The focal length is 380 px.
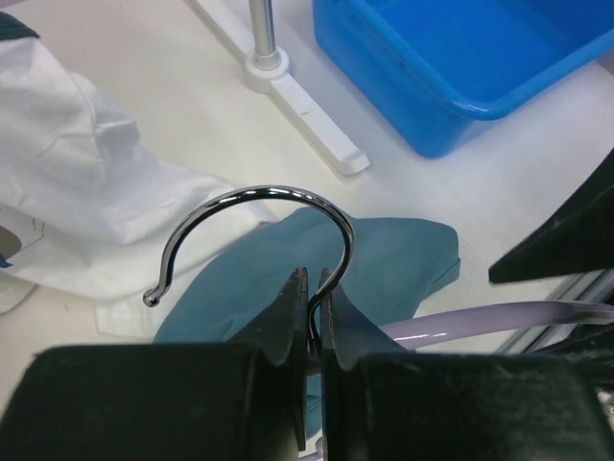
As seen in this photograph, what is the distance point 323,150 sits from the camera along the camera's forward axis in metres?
0.434

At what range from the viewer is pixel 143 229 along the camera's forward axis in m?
0.306

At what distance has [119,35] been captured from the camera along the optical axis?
1.623 feet

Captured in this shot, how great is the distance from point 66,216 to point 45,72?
91 mm

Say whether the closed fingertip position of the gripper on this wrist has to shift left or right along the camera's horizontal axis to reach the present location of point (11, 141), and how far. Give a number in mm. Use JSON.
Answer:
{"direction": "left", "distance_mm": 172}

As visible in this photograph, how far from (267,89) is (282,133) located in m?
0.065

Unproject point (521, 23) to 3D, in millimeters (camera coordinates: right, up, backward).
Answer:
(316, 313, -559)

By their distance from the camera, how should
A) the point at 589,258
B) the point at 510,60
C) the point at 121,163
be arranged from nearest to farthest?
1. the point at 589,258
2. the point at 121,163
3. the point at 510,60

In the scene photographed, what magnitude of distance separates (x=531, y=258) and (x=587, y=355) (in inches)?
1.90

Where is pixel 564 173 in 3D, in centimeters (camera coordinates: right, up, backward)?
(31.4, 7.2, -46.0)

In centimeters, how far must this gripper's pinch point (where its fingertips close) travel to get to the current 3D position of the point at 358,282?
18.7

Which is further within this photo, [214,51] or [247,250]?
[214,51]

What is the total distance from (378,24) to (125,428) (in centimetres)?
39.8

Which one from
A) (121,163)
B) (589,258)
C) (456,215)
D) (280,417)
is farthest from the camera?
(456,215)

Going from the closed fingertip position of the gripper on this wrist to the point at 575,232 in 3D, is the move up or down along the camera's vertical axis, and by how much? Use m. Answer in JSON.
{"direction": "up", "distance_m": 0.018}

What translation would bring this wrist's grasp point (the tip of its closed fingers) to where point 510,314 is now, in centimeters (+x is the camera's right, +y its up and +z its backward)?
(8.1, -1.5, -0.3)

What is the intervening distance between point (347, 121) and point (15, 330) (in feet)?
1.339

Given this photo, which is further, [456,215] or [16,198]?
[456,215]

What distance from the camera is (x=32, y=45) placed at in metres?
0.205

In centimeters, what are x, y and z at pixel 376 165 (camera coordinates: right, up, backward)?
(7.6, 7.7, -44.2)

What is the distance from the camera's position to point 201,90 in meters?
0.467

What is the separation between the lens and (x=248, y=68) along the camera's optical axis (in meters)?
0.455

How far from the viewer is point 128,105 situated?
0.449m

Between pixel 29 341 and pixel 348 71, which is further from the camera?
pixel 348 71

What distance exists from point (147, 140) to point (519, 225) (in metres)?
0.439

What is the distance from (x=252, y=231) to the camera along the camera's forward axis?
374mm

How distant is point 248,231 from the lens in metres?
0.371
